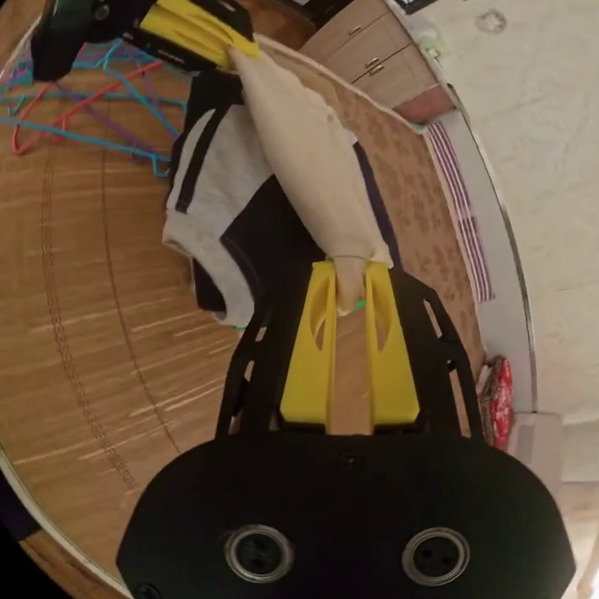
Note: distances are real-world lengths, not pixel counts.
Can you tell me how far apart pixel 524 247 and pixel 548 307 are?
445mm

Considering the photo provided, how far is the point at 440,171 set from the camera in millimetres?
1332

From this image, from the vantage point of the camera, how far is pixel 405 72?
101.6 cm

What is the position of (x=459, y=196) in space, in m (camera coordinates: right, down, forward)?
(1.056, -0.675, 1.302)

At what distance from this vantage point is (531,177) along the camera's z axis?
90.5 cm

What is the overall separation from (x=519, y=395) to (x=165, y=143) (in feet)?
7.81

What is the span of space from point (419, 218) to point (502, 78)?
1242 millimetres

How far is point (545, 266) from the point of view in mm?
1009

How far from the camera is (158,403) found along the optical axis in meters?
0.38

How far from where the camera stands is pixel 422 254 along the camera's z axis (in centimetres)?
101.2

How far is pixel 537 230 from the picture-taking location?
98.5cm

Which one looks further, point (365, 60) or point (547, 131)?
point (365, 60)

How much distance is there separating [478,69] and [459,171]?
0.80m

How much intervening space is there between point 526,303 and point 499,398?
65.7cm

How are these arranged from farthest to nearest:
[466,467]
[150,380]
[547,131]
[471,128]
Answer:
[471,128]
[547,131]
[150,380]
[466,467]

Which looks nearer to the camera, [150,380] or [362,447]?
[362,447]

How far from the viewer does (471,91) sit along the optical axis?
970mm

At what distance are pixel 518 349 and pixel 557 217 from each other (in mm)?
946

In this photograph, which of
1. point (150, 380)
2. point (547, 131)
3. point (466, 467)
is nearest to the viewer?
point (466, 467)

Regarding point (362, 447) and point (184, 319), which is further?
point (184, 319)

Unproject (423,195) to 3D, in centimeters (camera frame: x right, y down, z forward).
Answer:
(66.2, -55.6, 112.8)

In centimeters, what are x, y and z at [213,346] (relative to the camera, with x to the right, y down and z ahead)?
(-16.4, 9.1, 45.6)

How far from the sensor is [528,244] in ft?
3.48
